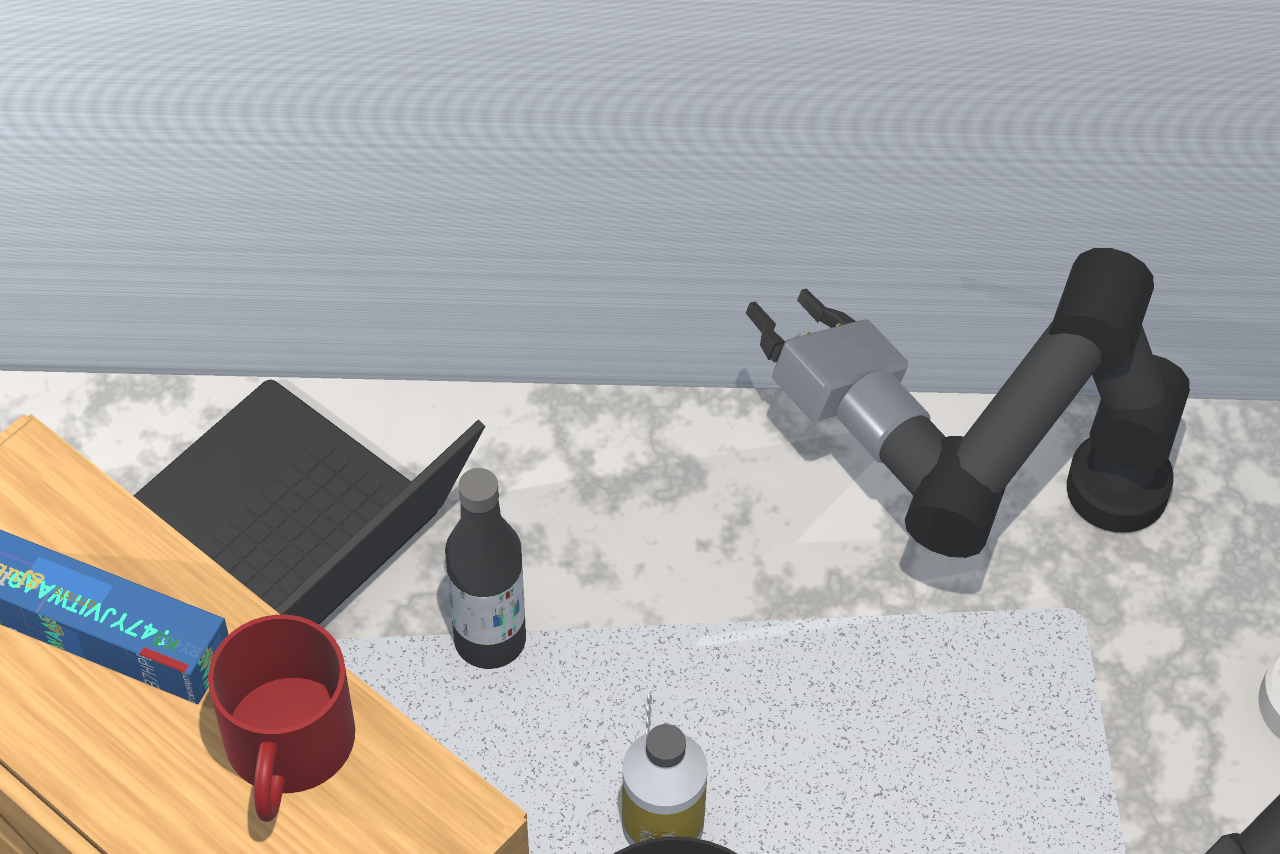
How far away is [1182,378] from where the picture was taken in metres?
2.15

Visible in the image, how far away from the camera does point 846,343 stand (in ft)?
7.10

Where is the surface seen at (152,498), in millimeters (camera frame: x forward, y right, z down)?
(2232, -415, 61)

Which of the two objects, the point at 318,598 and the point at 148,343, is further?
the point at 148,343

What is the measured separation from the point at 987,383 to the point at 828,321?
292mm

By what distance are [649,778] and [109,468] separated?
594 mm

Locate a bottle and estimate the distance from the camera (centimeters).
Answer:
(663, 786), 197.3 centimeters

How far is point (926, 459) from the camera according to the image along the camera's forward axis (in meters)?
2.08

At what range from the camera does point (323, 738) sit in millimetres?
1558

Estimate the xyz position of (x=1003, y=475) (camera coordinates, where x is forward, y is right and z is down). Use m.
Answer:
(2.068, 0.287, 0.038)

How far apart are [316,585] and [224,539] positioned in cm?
24.1

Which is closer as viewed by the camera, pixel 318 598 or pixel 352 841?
pixel 352 841

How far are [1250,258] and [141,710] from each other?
112.3 centimetres

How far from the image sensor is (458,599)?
2.08 meters

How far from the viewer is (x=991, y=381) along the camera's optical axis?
2.45 metres

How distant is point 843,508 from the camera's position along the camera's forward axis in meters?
2.25

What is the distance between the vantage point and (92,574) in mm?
1635

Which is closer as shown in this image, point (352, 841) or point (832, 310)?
point (352, 841)
